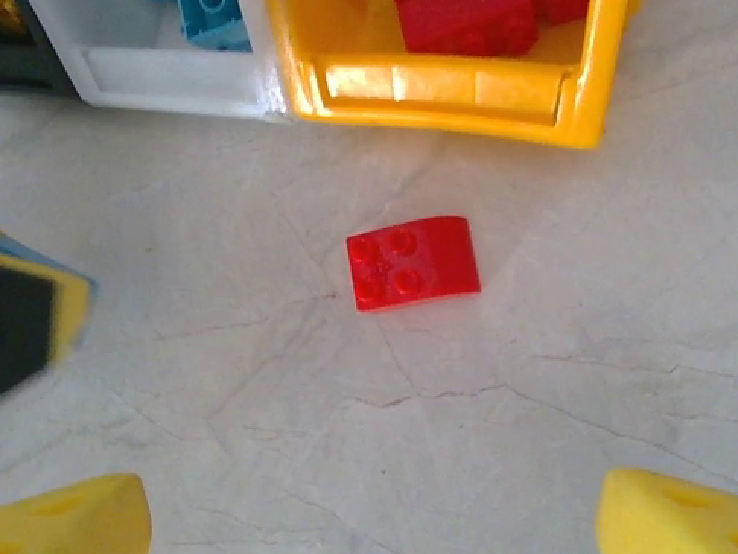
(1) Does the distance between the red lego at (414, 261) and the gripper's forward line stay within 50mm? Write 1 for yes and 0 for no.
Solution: 1
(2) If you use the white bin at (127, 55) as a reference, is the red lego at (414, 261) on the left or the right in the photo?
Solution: right
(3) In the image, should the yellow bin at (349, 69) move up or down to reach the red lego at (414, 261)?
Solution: down
